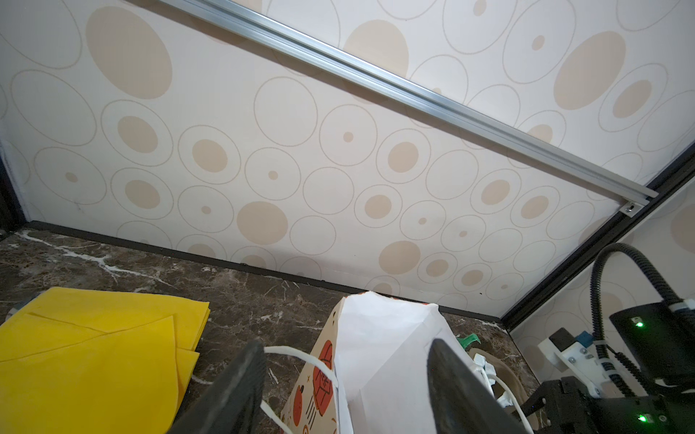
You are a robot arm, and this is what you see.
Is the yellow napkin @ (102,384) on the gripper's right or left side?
In the photo, the yellow napkin @ (102,384) is found to the left of the gripper.
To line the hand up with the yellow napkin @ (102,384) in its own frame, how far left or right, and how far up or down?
The alignment correction needed for the yellow napkin @ (102,384) in the tool frame is 27.3 cm left and 19.4 cm down.
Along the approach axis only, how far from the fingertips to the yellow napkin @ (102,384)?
Projected onto the approach axis, the distance from the fingertips to the yellow napkin @ (102,384) comes to 10.2 cm.
